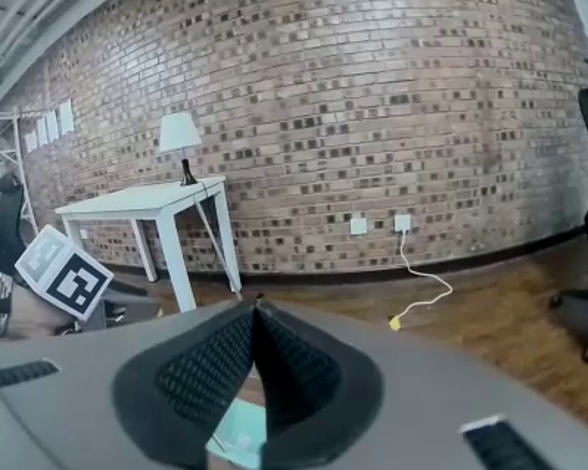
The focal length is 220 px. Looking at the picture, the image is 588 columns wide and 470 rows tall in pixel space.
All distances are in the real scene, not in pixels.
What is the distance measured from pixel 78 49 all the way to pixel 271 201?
2061mm

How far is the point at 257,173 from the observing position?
118.4cm

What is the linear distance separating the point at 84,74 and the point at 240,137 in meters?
1.50

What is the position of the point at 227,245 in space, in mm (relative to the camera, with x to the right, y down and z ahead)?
(-393, 69, 1299)

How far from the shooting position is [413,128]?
102.5 centimetres

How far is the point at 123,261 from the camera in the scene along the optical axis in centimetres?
155.4

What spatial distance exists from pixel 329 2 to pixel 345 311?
1.63 m

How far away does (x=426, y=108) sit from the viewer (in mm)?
977

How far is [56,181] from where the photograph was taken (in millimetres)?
1365

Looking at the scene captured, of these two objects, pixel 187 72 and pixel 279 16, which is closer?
pixel 279 16

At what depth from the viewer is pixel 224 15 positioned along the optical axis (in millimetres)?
821

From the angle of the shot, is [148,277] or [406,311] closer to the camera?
[406,311]

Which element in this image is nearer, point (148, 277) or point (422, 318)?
point (422, 318)

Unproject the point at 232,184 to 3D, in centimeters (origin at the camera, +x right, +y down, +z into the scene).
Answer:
(-35.6, -28.5, 122.4)

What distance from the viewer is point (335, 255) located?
133.2cm

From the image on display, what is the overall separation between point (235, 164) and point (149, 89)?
30.77 inches

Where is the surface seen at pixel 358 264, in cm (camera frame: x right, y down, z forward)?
(38.2, 17.8, 134.0)

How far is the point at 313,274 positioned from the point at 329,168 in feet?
2.10

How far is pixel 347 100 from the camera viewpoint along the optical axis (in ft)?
3.28

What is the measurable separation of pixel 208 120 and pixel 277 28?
0.65 metres

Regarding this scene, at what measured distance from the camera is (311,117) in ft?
3.42
